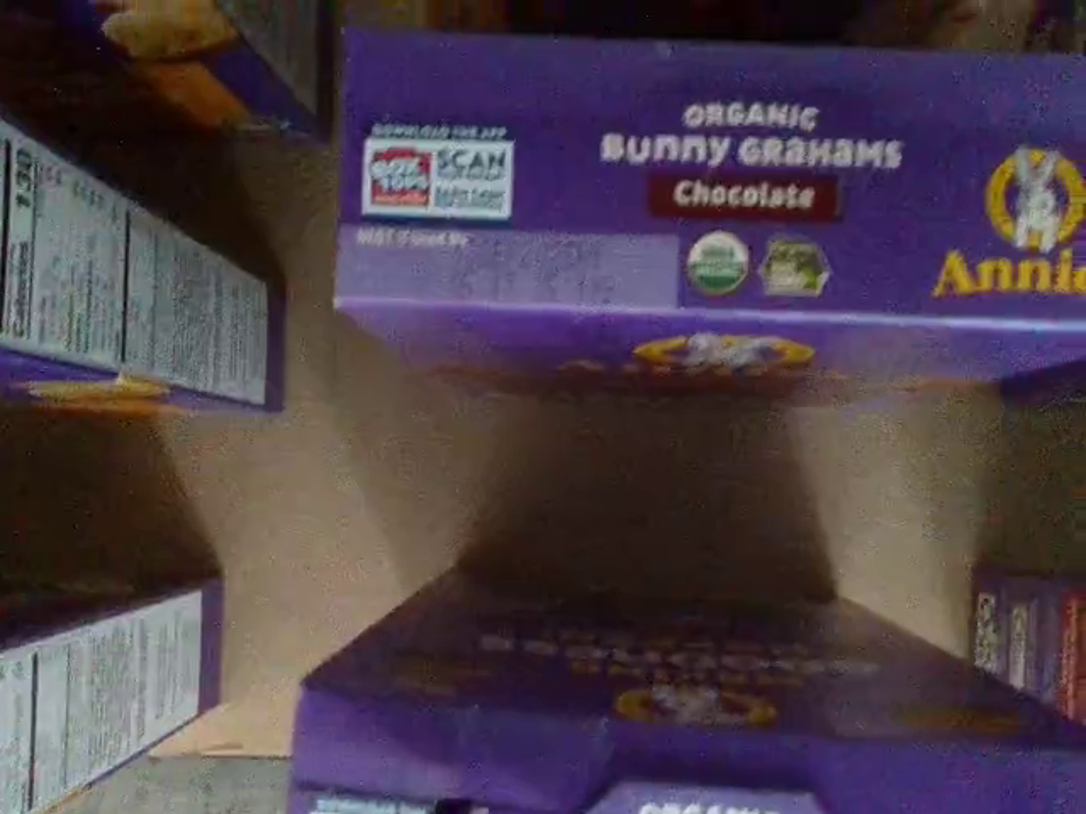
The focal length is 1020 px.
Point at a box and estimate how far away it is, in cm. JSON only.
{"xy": [484, 699], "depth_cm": 17.2}
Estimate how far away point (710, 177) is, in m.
0.167
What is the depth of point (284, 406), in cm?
36.9
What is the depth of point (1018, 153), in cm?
16.7
